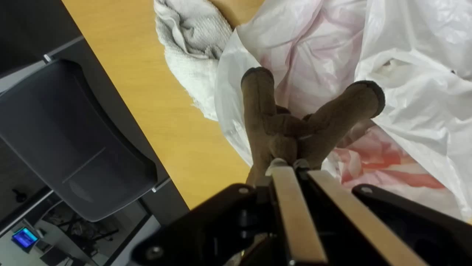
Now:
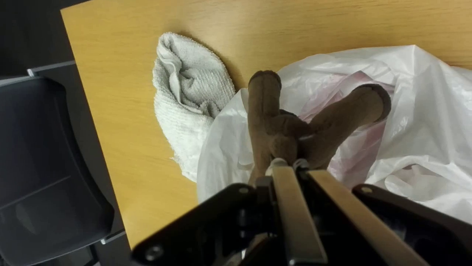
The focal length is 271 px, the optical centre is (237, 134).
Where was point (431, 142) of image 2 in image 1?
[401, 35]
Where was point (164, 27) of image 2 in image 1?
out of view
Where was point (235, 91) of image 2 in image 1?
[231, 30]
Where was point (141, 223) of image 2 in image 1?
[181, 167]
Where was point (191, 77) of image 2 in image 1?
[191, 27]
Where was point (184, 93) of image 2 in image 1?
[188, 43]
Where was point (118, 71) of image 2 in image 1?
[125, 37]
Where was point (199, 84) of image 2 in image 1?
[199, 31]
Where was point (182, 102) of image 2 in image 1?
[189, 51]
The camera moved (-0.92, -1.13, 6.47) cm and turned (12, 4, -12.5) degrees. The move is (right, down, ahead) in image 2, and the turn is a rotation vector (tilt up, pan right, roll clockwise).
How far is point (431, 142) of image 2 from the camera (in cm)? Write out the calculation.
In image 1: (401, 35)
Lens distortion: small
Corrected for the turn = (401, 35) rotated by (-12, -4, 12.5) degrees = (381, 130)
Shift in x = 381 - 431 = -50 px
Pixels from centre = 381 - 237 = 144 px
Depth = (focal length * move right - pixels from centre * move ahead) / shift = (271 * (-0.92) - 144 * 6.47) / (-50) = (-249.32 - 931.68) / (-50) = -1181 / (-50) = 23.6 cm
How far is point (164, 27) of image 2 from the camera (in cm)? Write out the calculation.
In image 1: out of view, so can't triangulate
Depth by eye ~ 42.7 cm
